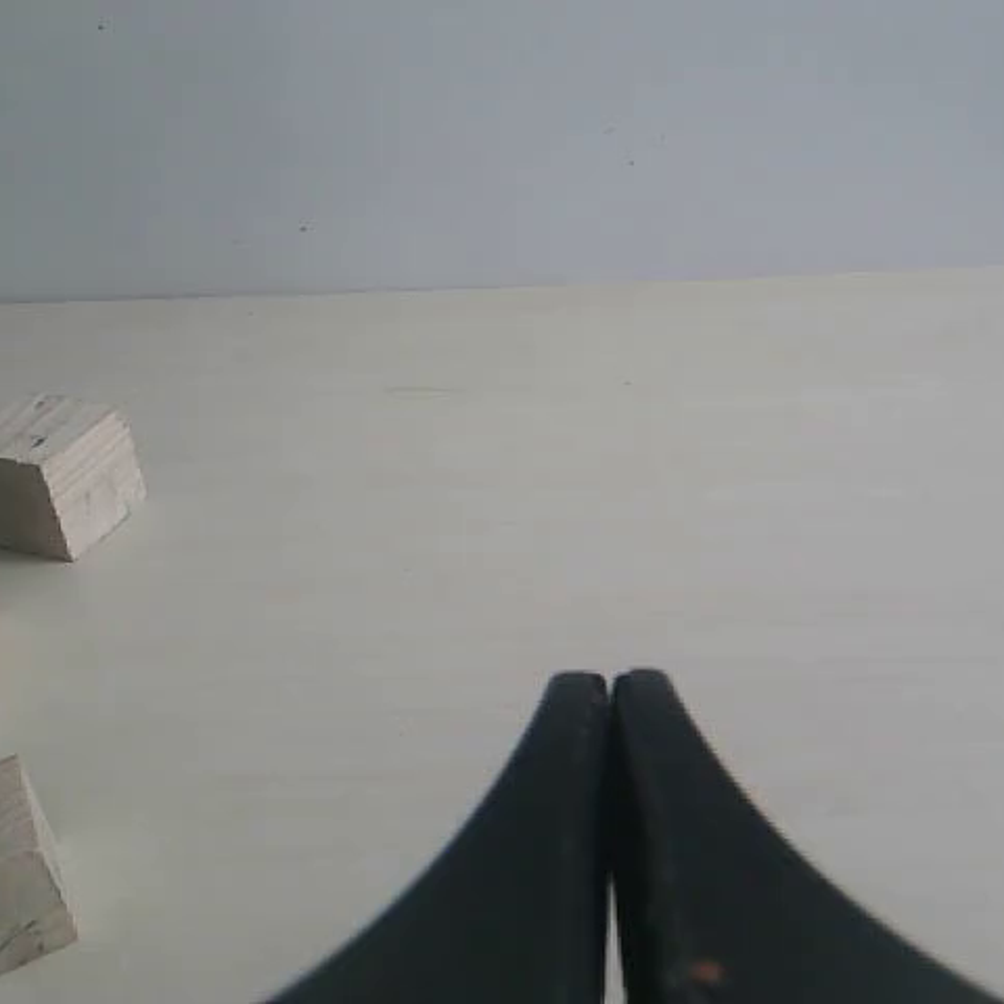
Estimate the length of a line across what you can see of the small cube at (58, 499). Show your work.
Actual size: about 7.1 cm
Opposite edges: (24, 403), (79, 555)
Apparent size = sqrt((79 - 24)^2 + (555 - 403)^2) = 162 px
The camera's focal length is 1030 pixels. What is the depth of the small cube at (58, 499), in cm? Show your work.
Distance = focal length * actual size / apparent size = 1030 * 7.1 / 162 = 45.1 cm
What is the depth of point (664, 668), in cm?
38.3
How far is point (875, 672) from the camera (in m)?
0.382
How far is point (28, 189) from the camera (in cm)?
63.4
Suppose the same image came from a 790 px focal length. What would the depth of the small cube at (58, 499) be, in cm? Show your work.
Distance = focal length * actual size / apparent size = 790 * 7.1 / 162 = 34.6 cm
